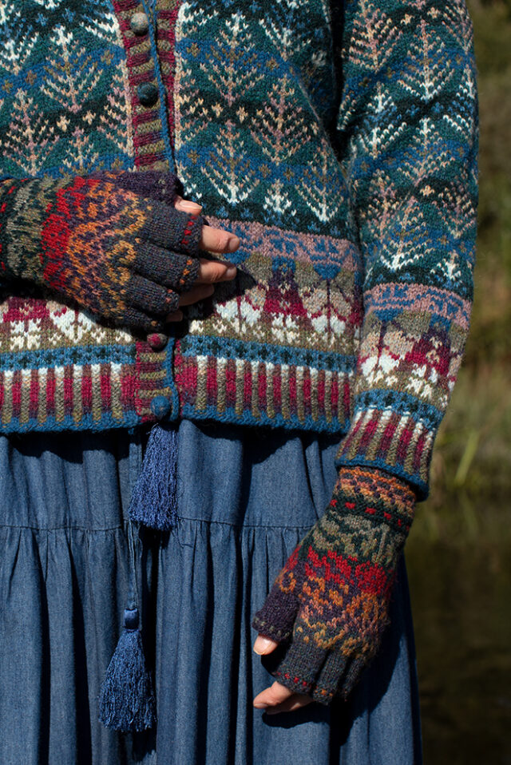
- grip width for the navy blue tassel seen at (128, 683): 0.038 m
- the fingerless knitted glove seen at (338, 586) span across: 0.087 m
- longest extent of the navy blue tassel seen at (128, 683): 0.098 m
